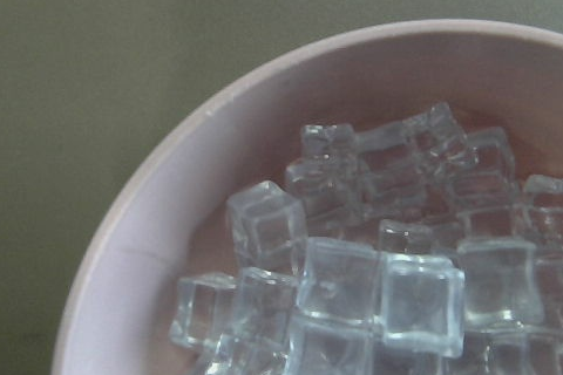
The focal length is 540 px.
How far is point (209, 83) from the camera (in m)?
0.24
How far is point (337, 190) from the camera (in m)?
0.19
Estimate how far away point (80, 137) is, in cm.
23.9
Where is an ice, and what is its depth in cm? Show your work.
Position in the image: (268, 217)
Endpoints: (262, 182), (274, 270)
Span in the image = √((274 - 262)² + (270 - 182)²) = 89 px
Physical span ≈ 3.1 cm
Depth = focal length · physical span / span in the image = 540 · 3.1 / 89 = 18.8 cm
